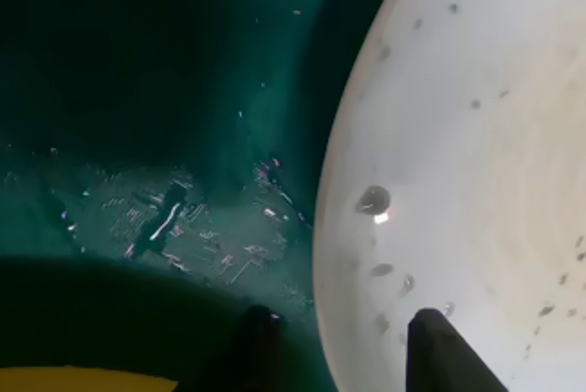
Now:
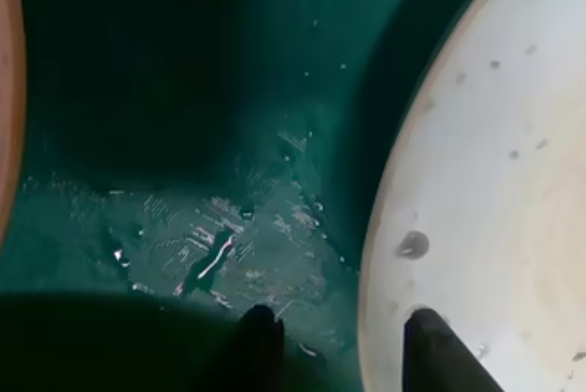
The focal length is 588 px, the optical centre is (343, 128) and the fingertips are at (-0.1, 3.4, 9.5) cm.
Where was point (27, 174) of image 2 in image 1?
out of view
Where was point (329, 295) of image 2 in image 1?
[288, 254]
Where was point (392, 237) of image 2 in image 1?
[350, 192]
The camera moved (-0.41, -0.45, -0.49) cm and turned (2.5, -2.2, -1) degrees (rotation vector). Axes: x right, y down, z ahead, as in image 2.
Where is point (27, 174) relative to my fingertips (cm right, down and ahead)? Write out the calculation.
In image 1: out of view, so can't triangulate
Depth by eye ~ 10.1 cm
Right of the camera = (x - centre x) * depth / focal length = (27 - 343) * 10.1 / 588 = -5.4 cm
Down from the camera = (y - centre y) * depth / focal length = (174 - 128) * 10.1 / 588 = 0.8 cm
From the fingertips = (right, down, depth) - fingertips = (-5.4, 0.8, 10.1) - (-0.1, 3.4, 9.5) = (-5.3, -2.6, 0.6) cm
Is that point where the fingertips would close? no
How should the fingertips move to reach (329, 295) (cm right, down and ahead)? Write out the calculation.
In image 1: (288, 254)
Lens distortion: small
With the camera's turn undone = (288, 254) rotated by (-2.5, 2.2, 1) degrees = (308, 280)
Shift in x = 308 - 329 = -21 px
Pixels from centre = 308 - 343 = -35 px
Depth = (focal length * move right - pixels from centre * move ahead) / shift = (588 * (-0.41) - (-35) * (-0.49)) / (-21) = (-241.08 - 17.15) / (-21) = -258.23 / (-21) = 12.3 cm
Right of the camera = (x - centre x) * depth / focal length = (329 - 343) * 12.3 / 588 = -0.3 cm
Down from the camera = (y - centre y) * depth / focal length = (295 - 128) * 12.3 / 588 = 3.5 cm
From the fingertips = (right, down, depth) - fingertips = (-0.3, 3.5, 12.3) - (-0.1, 3.4, 9.5) = (-0.2, 0.1, 2.8) cm
Is that point where the fingertips would close? no
